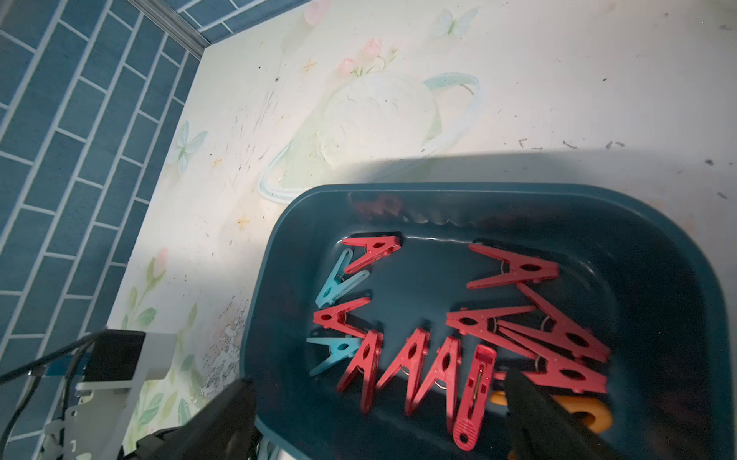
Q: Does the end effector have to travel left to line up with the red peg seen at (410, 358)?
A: no
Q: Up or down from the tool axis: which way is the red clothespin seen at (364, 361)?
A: In the gripper's own frame, the vertical direction toward the red clothespin seen at (364, 361) is down.
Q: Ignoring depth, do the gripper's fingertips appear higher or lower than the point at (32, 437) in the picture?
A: The gripper's fingertips are higher in the picture.
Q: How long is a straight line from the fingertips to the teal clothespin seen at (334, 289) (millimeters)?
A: Around 145 mm, I'd say.
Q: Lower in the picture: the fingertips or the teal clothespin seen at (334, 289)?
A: The fingertips are lower in the picture.
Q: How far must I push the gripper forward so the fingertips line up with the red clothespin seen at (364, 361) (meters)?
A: Around 0.081 m to go.
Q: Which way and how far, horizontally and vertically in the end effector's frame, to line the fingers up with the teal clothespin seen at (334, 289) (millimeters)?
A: You'd move 36 mm to the left and 56 mm down.
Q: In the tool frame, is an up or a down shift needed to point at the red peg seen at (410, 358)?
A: For pointing at the red peg seen at (410, 358), the required vertical shift in the end effector's frame is down.
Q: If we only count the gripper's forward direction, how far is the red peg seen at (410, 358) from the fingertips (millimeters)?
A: Roughly 72 mm ahead of the tips.
